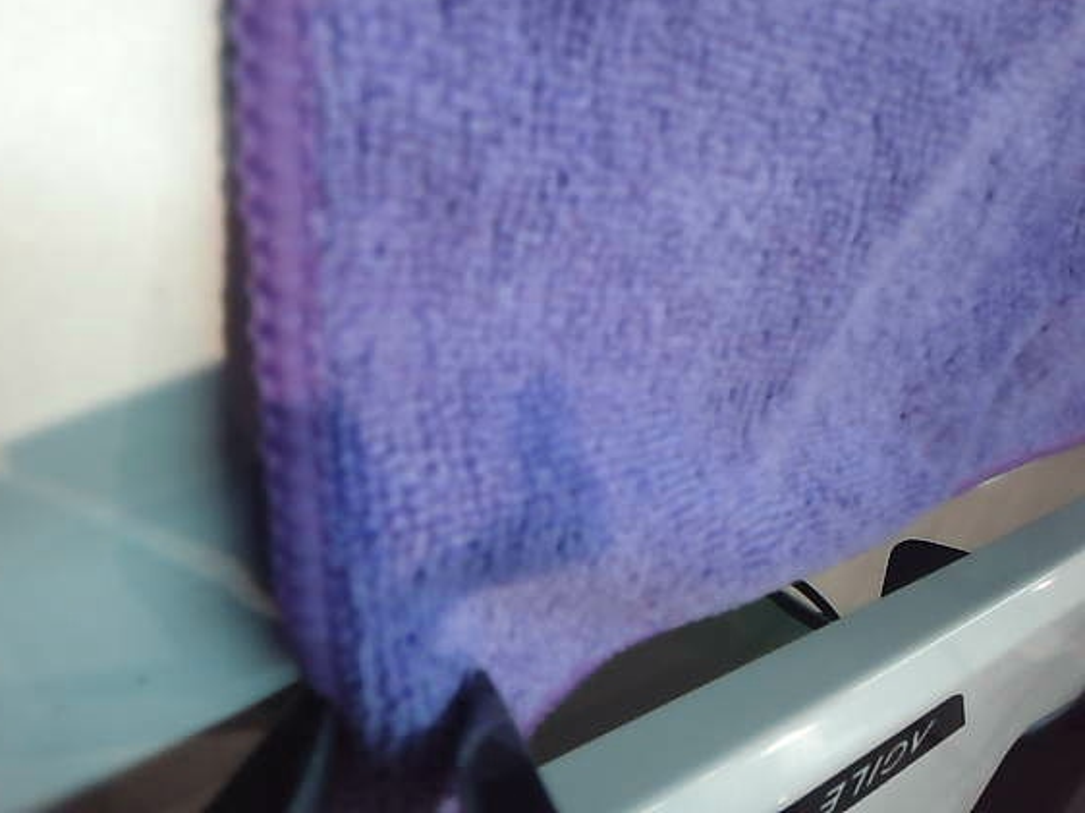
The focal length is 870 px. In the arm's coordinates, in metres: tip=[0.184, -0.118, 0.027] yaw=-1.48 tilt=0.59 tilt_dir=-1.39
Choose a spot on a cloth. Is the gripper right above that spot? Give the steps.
Cloth: at (661, 271)
Where the gripper would land: (397, 703)
Gap right in the image ≈ 0.036 m
Gap up in the image ≈ 0.042 m
Image right, in the arm's axes = (cos(yaw), sin(yaw)) = (cos(-1.48), sin(-1.48)) = (0.091, -0.996)
Image up, in the arm's axes = (-sin(yaw), cos(yaw)) = (0.996, 0.091)
Move = gap right * image right + gap up * image up = 0.036 * (0.091, -0.996) + 0.042 * (0.996, 0.091) = (0.045, -0.032) m
Goal = tip + move = (0.184, -0.118) + (0.045, -0.032) = (0.229, -0.150) m
Distance to move = sqrt(0.045^2 + (-0.032)^2) = 0.055 m
Lined up (within 0.02 m)? 0.055 >= 0.02, so no
